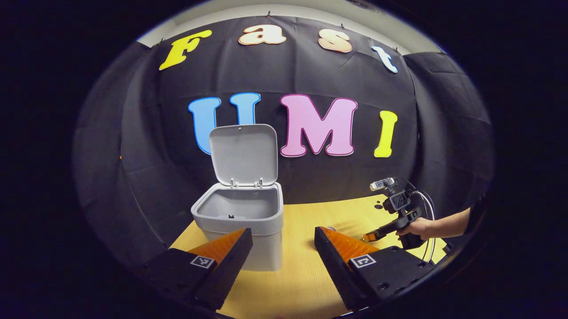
### Can you tell me which is farther away, the spot at pixel [355, 262] or the spot at pixel [213, 96]? Format: JSON
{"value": "spot at pixel [213, 96]"}

### Give the 3D distance separating the spot at pixel [260, 253] and the spot at pixel [355, 262]. Give it in cm. Format: JSON
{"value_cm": 28.3}

### So how far is the spot at pixel [387, 113] from the spot at pixel [213, 96] in cm? Format: JSON
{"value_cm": 85.7}

### Please compute the straight-line distance between the spot at pixel [250, 119] and the spot at pixel [240, 132]. Give it in cm. Format: JSON
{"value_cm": 23.5}

### What is the distance between the camera and the spot at pixel [240, 132] in cm? Format: JSON
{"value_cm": 35.4}

